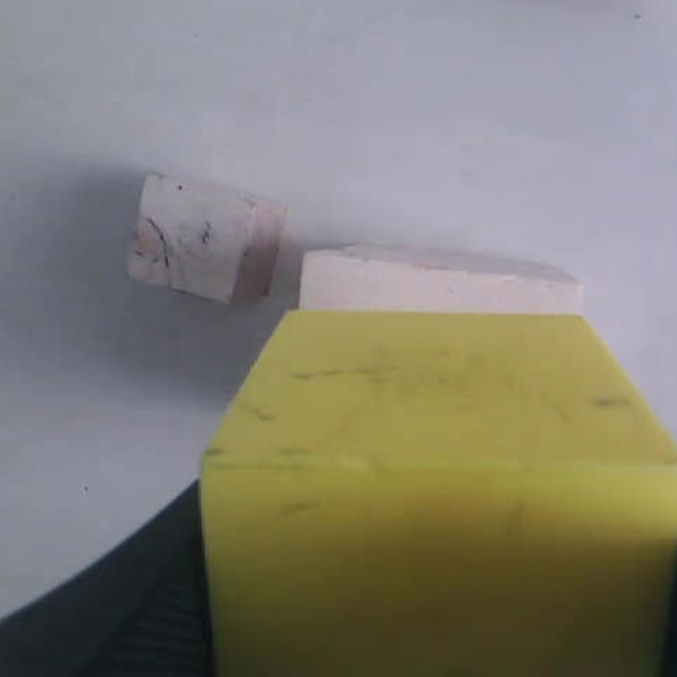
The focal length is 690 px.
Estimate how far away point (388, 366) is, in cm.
10.7
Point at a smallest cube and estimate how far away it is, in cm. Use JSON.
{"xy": [206, 239], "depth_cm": 24.9}
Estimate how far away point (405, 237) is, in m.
0.279
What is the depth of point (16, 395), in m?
0.309
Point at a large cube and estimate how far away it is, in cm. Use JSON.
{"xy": [444, 494], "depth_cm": 8.1}
